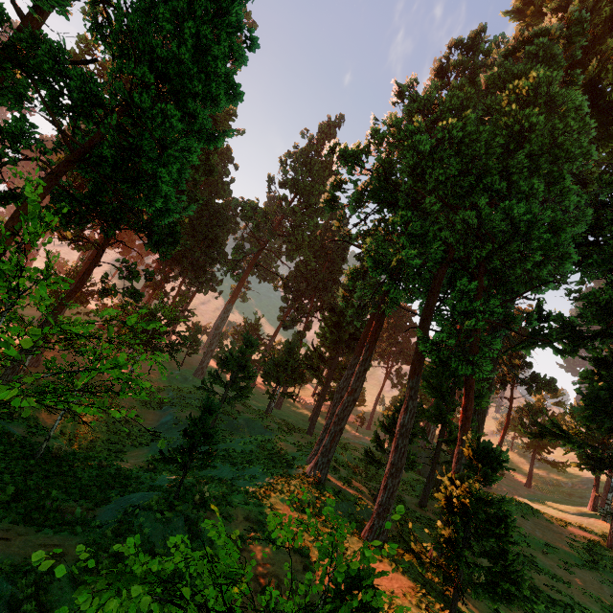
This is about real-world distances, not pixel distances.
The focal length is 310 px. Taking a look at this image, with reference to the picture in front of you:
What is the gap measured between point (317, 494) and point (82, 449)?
16.6 m

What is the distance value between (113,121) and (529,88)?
18242mm

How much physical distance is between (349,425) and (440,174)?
45.9 m

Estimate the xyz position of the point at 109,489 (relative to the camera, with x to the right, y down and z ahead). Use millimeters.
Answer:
(-8213, 7653, 12789)

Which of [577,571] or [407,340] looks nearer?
[577,571]

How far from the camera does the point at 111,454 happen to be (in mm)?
20562

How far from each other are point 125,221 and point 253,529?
18893mm

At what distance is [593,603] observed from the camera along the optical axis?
14938 millimetres

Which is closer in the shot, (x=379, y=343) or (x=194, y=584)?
(x=194, y=584)

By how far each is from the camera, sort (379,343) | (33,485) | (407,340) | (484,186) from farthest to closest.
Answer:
(407,340)
(379,343)
(484,186)
(33,485)

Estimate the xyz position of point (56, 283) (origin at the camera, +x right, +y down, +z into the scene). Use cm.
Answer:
(-670, -60, 820)

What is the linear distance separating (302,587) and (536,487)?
61.0 meters

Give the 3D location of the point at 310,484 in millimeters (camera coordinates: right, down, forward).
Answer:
(225, 9261, 15977)

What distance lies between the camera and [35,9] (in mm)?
13398

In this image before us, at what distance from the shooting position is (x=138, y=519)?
9430 millimetres

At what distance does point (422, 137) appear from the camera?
1495cm

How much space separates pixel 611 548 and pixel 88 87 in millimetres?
40815

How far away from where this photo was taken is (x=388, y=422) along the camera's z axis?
18688mm

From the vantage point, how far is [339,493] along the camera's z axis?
51.8 ft

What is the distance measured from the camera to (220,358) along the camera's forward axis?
2617 centimetres

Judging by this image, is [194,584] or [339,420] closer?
[194,584]

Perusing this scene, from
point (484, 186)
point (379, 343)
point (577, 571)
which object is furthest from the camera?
point (379, 343)

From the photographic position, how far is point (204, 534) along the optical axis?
10289mm
